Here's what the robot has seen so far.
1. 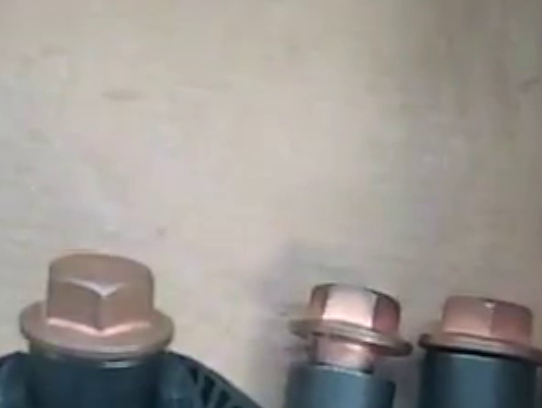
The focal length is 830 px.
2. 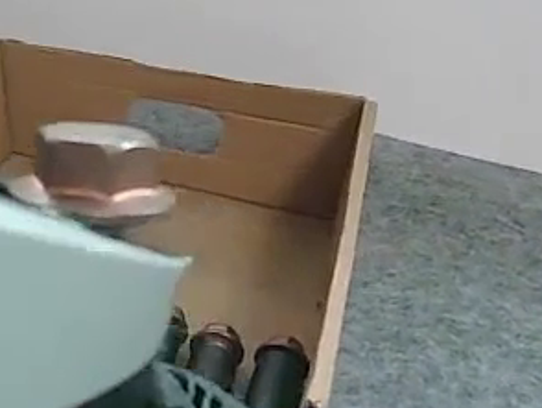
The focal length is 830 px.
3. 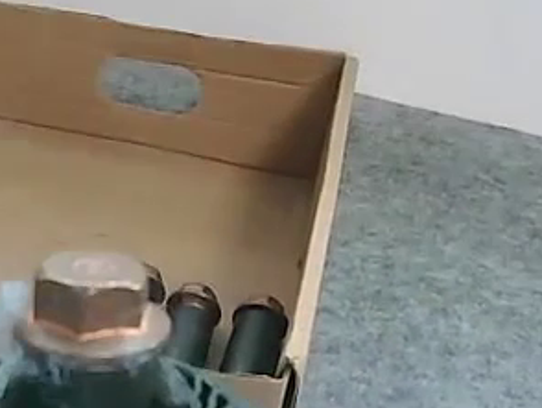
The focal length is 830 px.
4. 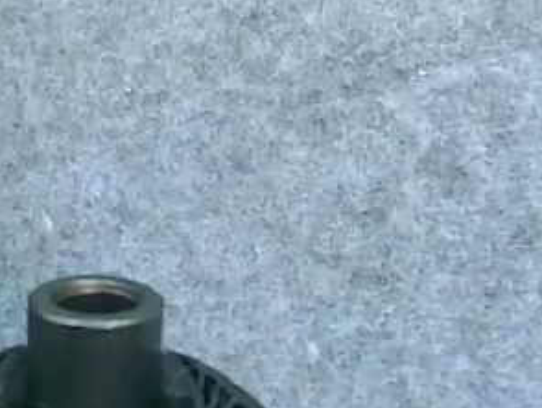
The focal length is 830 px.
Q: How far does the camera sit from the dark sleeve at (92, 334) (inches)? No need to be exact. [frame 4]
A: 4
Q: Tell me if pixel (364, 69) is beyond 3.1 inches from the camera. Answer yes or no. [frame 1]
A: Yes
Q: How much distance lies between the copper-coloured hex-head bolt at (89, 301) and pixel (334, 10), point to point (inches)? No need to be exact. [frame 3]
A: 14
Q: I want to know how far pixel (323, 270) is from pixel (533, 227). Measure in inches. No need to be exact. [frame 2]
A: 5
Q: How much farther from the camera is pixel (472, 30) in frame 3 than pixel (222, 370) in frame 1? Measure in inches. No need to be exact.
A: 10
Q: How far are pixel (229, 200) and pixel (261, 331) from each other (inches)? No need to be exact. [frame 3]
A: 4
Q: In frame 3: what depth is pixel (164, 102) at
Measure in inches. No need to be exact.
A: 18
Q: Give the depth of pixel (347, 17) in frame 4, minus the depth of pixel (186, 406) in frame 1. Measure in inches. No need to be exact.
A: 3
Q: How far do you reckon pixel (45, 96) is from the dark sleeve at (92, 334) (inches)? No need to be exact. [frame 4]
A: 4
